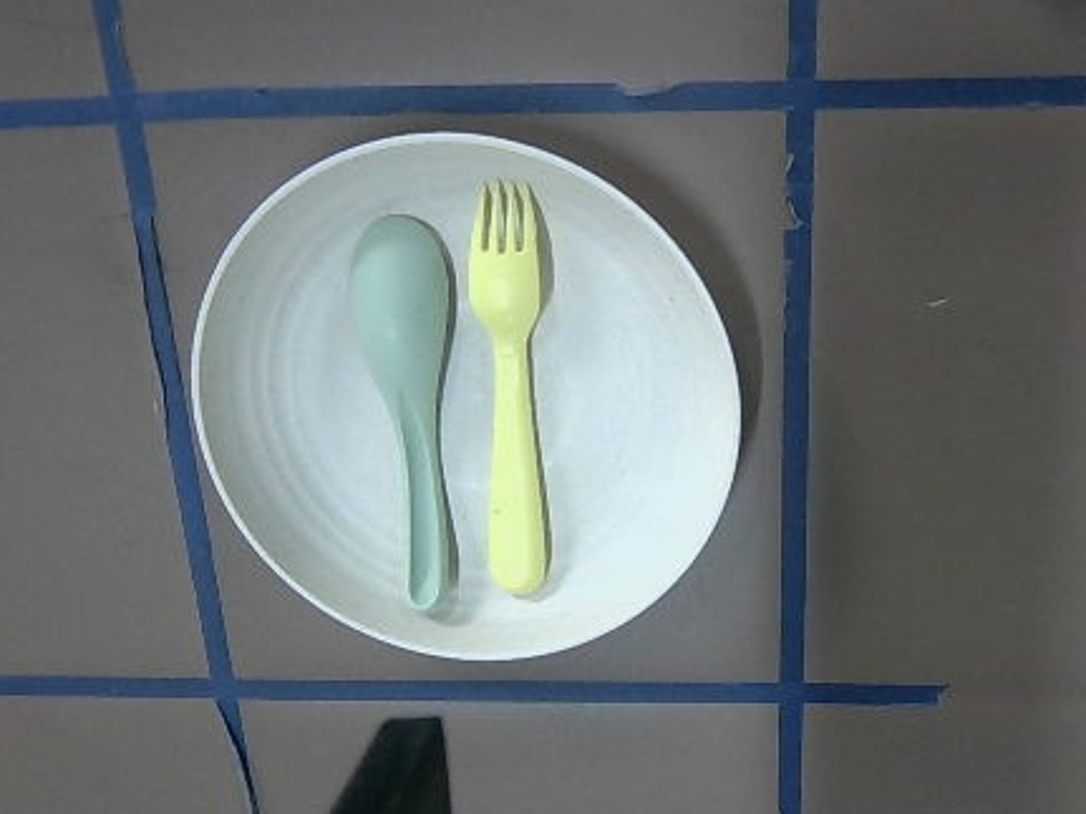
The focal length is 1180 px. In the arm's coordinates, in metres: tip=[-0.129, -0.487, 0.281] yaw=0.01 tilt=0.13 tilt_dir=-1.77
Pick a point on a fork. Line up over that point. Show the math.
Fork: at (505, 245)
Spot straight below the gripper: (783, 300)
Gap right in the image ≈ -0.098 m
Gap up in the image ≈ 0.024 m
Image right, in the arm's axes = (cos(yaw), sin(yaw)) = (cos(0.01), sin(0.01)) = (1.000, 0.010)
Image up, in the arm's axes = (-sin(yaw), cos(yaw)) = (-0.010, 1.000)
Move = gap right × image right + gap up × image up = -0.098 × (1.000, 0.010) + 0.024 × (-0.010, 1.000) = (-0.098, 0.023) m
Goal = tip + move = (-0.129, -0.487) + (-0.098, 0.023) = (-0.227, -0.464) m
Distance to move = √((-0.098)² + 0.023²) = 0.101 m
Already lined up (within 0.02 m)? 0.101 ≥ 0.02, so no
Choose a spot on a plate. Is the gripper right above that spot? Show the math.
Plate: at (633, 369)
Spot straight below the gripper: (783, 300)
Gap right in the image ≈ -0.055 m
Gap up in the image ≈ -0.024 m
Image right, in the arm's axes = (cos(yaw), sin(yaw)) = (cos(0.01), sin(0.01)) = (1.000, 0.010)
Image up, in the arm's axes = (-sin(yaw), cos(yaw)) = (-0.010, 1.000)
Move = gap right × image right + gap up × image up = -0.055 × (1.000, 0.010) + (-0.024) × (-0.010, 1.000) = (-0.055, -0.025) m
Goal = tip + move = (-0.129, -0.487) + (-0.055, -0.025) = (-0.184, -0.512) m
Distance to move = √((-0.055)² + (-0.025)²) = 0.060 m
Lined up (within 0.02 m)? 0.060 ≥ 0.02, so no
